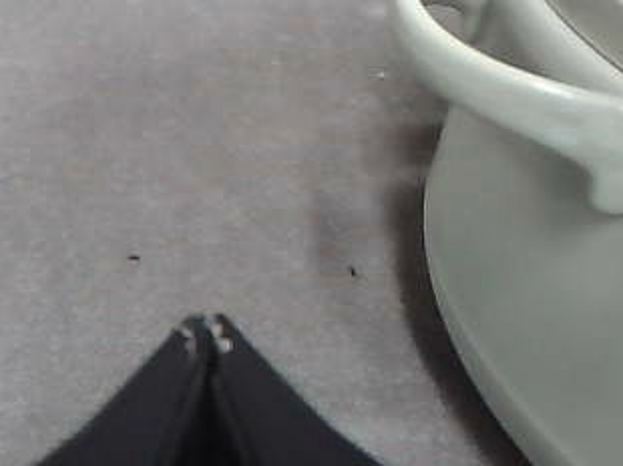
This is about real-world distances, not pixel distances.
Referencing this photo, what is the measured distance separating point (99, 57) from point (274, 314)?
16.4 cm

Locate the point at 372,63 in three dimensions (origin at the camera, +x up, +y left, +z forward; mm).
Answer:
(77, -28, 414)

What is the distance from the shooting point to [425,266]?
31.3 cm

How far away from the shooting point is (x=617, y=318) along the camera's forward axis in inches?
7.80

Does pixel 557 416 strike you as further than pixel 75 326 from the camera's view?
No

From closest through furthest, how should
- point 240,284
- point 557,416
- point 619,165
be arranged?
point 619,165 → point 557,416 → point 240,284

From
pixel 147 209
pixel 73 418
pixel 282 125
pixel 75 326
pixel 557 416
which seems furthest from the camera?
pixel 282 125

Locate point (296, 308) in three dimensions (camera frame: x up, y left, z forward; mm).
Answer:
(-24, 5, 290)

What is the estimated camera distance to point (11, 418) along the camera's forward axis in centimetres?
24.2

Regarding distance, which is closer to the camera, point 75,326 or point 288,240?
point 75,326

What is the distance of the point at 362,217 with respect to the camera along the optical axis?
1.075 feet

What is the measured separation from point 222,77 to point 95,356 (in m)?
0.164

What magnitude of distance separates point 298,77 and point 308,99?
18 millimetres

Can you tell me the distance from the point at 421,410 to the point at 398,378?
0.040ft

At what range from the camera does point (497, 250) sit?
0.753 ft

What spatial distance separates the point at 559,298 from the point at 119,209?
159 mm

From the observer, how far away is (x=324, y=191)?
0.337 meters

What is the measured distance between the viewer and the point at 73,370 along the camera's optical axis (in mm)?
257

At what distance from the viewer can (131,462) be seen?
0.089m

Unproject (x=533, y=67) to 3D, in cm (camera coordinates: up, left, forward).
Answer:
(3.6, -4.7, 20.1)

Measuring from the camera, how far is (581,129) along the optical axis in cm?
17.4

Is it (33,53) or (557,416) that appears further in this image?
(33,53)

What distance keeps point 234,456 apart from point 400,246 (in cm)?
22.6
